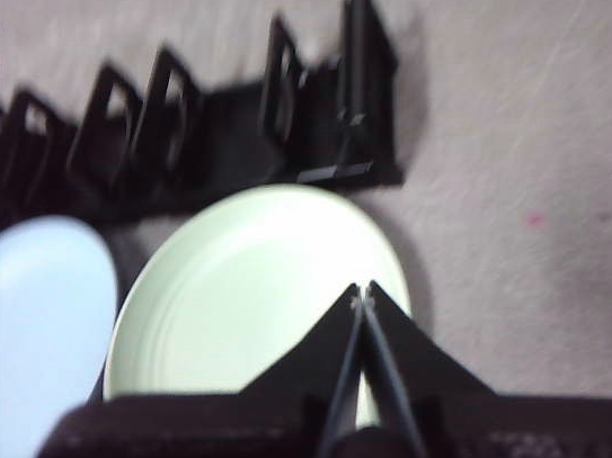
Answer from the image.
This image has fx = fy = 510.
What is the vertical displacement of the plate rack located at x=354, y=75 from the gripper axis in the end effector's frame? Tell me briefly.
3.1 centimetres up in the wrist view.
Teleop check — nudging the hand 30 centimetres forward, would it still be short of the plate rack?
No.
How much does the wrist need to advance for the fingertips to be even with the green plate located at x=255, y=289? Tell me briefly.
Around 18.6 centimetres forward.
